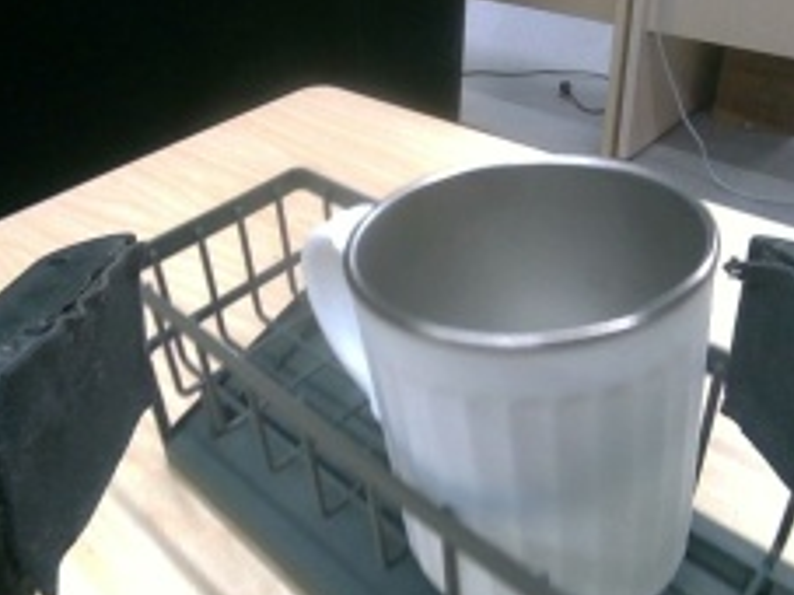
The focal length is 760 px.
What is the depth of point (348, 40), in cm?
137.7
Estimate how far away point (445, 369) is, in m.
0.155
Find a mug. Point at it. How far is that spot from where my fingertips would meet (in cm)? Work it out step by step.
Where the fingertips would meet: pixel (426, 264), depth ~ 11.2 cm
Mug: pixel (508, 288), depth ~ 22.5 cm
Ahead = object depth - fingertip depth = 22.5 - 11.2 = 11.3 cm
Right of the fingertips ~ 3.3 cm
Down from the fingertips ~ 1.4 cm
Distance = sqrt(ahead**2 + right**2 + down**2) = sqrt(11.3**2 + 3.3**2 + 1.4**2) = 11.9 cm
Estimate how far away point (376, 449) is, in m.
0.281
